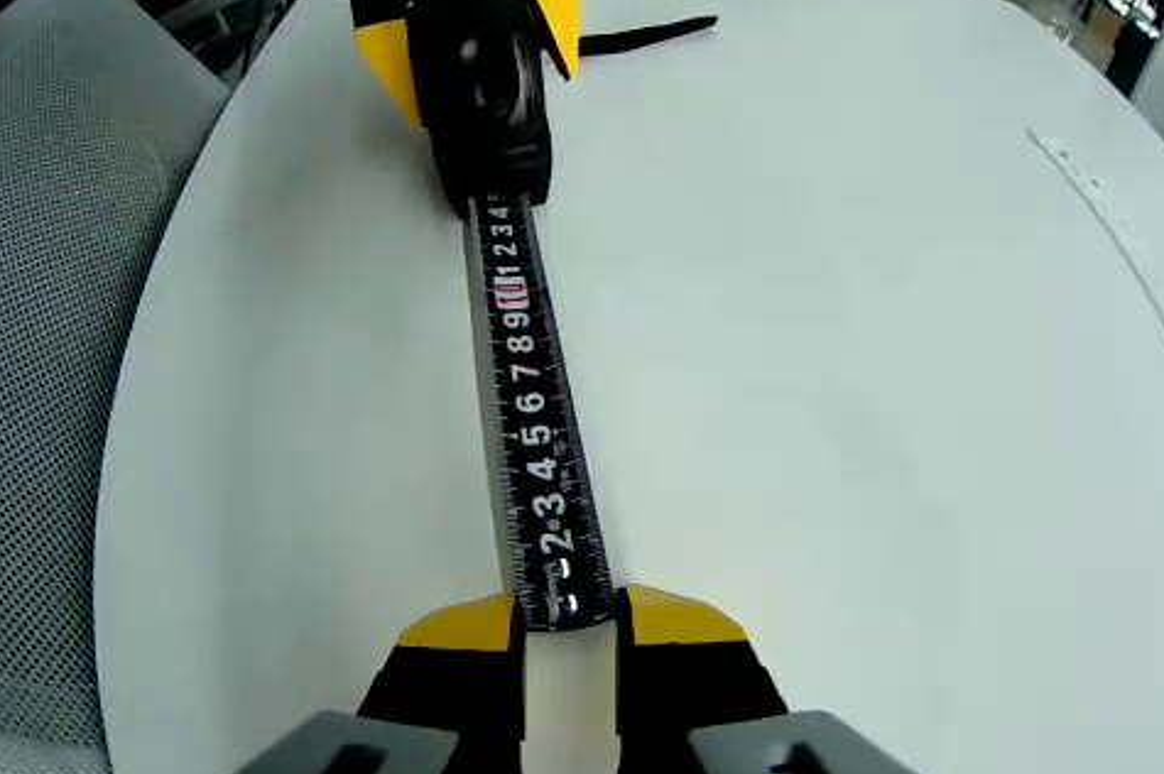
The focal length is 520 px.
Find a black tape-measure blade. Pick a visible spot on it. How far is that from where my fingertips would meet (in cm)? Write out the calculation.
Where the fingertips would meet: at (590, 587), depth ≈ 12.5 cm
Black tape-measure blade: at (562, 589), depth ≈ 11.5 cm
Ahead = object depth - fingertip depth = 11.5 - 12.5 = -1.0 cm
Right of the fingertips ≈ -0.7 cm
Down from the fingertips ≈ -0.5 cm
Distance = √(ahead² + right² + down²) = √((-1.0)² + (-0.7)² + (-0.5)²) = 1.3 cm
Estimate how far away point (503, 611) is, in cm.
9.3
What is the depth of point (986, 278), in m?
0.178
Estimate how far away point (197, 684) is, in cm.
10.4
